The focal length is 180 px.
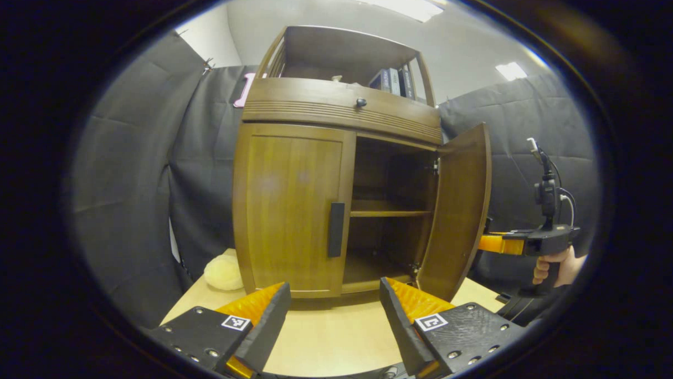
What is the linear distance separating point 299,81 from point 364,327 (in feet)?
2.97

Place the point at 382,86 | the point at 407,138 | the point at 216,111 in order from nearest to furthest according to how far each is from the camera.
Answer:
1. the point at 407,138
2. the point at 382,86
3. the point at 216,111

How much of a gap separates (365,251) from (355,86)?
0.84 metres

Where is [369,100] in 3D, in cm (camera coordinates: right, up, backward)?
(9.6, 29.0, -44.4)

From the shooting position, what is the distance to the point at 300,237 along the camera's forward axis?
1.431 feet

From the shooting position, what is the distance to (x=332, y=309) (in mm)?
534

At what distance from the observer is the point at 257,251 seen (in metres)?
0.41

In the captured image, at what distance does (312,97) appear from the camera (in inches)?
16.13

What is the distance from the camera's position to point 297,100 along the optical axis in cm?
40.2

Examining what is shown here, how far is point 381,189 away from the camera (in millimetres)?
893

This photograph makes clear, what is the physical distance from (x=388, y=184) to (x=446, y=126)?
890 millimetres

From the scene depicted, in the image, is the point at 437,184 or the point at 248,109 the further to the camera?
the point at 437,184

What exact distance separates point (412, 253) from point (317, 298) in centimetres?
44.1

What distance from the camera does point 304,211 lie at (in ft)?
1.41

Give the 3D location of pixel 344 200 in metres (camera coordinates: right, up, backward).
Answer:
(0.021, -0.031, -0.451)

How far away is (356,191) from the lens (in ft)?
2.84

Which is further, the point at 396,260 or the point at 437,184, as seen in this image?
the point at 396,260
